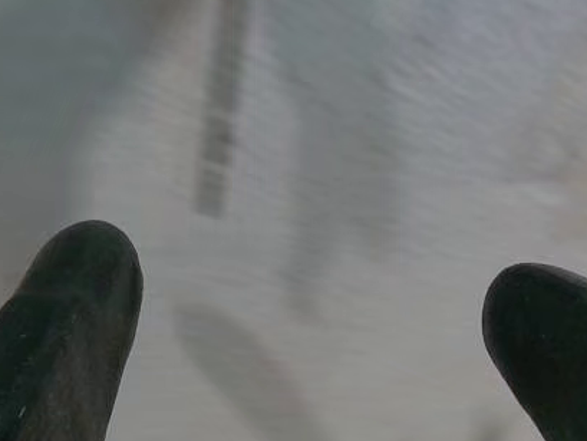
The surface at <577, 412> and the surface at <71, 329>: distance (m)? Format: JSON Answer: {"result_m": 0.067}
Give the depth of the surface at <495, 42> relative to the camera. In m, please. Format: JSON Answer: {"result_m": 0.147}
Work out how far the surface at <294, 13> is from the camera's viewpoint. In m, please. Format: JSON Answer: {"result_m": 0.120}
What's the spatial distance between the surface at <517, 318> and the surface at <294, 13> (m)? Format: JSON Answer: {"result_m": 0.073}
